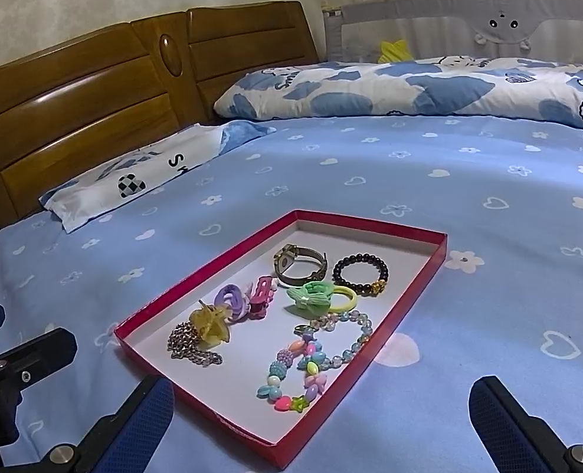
**Depth check: which is nearer the camera, the spot at (279,302) or the spot at (532,199)?**
spot at (279,302)

**Is the camera more than 51 cm away from the spot at (272,399)?**
nope

**What's the straight distance from the spot at (310,122) over to the spot at (272,399) (centimeters)? Leave out the unit.**
104.0

**What depth would a depth sensor at the camera report for the spot at (310,122) (centimeters)? Leave out the unit.**
115.5

**How far back is the spot at (61,372) relative to the spot at (333,411), as seen by the camera (centimeters)? Leave out the unit.**
9.4

**What's the z-distance of the spot at (12,282) from the camera (centimeters)? Leave out the unit.**
57.9

**How far from the spot at (333,411) is the spot at (532,199) (centimeters)? Leave out the unit.**
41.6

